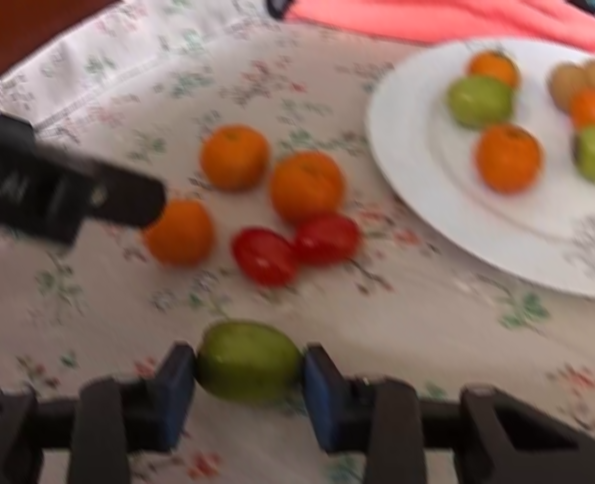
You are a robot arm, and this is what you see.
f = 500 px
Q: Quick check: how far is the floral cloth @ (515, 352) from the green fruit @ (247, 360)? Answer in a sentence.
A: My estimate is 3.9 inches.
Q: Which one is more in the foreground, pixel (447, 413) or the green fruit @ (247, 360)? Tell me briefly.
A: Pixel (447, 413), it seems.
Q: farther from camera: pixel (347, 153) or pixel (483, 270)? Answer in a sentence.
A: Pixel (347, 153) is further away.
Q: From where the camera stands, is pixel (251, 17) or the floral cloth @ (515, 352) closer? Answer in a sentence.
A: Pretty sure it's the floral cloth @ (515, 352).
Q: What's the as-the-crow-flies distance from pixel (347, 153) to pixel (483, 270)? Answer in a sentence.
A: My estimate is 3.6 inches.
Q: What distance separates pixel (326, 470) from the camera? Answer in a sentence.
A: It's about 5.8 inches away.
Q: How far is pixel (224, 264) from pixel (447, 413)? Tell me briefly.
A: Looks like 5.3 inches.
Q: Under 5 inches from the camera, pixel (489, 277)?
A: No
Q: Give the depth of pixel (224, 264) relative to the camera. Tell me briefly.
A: Around 8.2 inches.
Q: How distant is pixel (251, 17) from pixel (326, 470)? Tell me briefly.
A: Somewhere around 14.1 inches.
